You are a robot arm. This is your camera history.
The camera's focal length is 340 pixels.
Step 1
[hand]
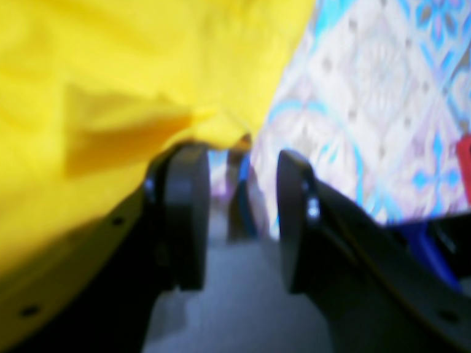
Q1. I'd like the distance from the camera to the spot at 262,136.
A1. 6.6 inches.

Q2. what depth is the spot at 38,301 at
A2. 2.3 inches.

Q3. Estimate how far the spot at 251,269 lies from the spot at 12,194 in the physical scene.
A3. 4.2 inches.

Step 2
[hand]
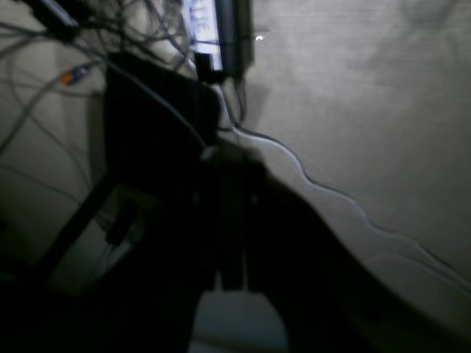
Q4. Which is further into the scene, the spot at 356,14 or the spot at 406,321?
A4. The spot at 356,14.

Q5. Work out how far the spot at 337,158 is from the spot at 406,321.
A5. 27.4 inches.

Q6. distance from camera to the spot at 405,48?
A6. 22.5 inches.

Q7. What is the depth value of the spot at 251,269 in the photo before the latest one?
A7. 6.5 inches.

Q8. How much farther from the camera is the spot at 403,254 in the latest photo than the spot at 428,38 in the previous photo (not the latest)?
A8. 23.5 inches.

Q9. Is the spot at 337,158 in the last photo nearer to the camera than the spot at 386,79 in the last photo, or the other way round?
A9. The spot at 386,79 in the last photo.

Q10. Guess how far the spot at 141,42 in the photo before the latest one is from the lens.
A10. 5.5 inches.

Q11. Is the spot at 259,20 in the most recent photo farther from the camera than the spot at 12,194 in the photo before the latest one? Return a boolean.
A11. True

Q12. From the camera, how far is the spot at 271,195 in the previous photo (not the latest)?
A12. 6.7 inches.

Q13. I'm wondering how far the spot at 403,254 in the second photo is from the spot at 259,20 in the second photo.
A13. 25.6 inches.

